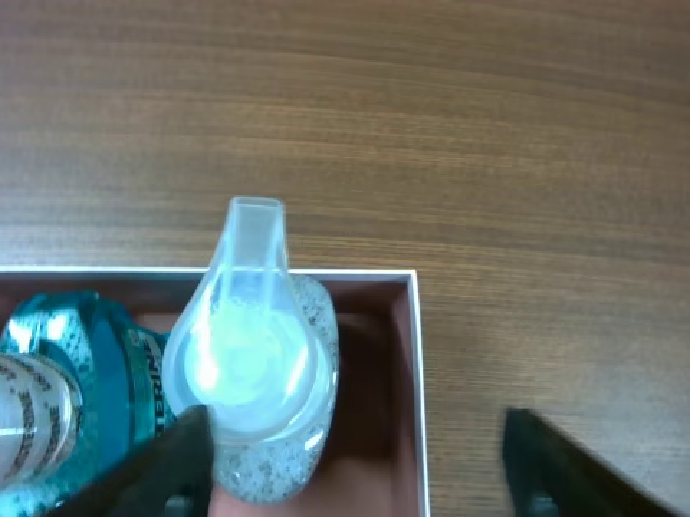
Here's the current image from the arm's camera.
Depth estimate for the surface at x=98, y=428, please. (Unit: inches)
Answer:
Depth: 5.2 inches.
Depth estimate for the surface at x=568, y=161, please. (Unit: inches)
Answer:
Depth: 12.5 inches.
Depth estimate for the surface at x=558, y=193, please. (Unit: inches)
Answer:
Depth: 12.2 inches.
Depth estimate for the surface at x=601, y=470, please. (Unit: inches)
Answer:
Depth: 2.6 inches.
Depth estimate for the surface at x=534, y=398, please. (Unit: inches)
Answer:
Depth: 10.6 inches.
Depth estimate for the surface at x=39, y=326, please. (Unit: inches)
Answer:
Depth: 5.4 inches.
